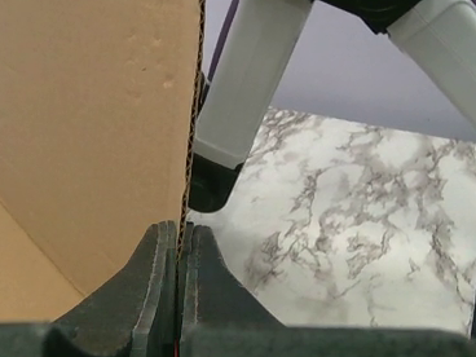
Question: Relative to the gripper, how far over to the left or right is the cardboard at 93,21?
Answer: Probably 3.9cm left.

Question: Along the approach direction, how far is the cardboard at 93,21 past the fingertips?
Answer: 9.7cm.

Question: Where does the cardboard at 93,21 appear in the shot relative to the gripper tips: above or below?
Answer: The cardboard at 93,21 appears above the gripper tips in the shot.

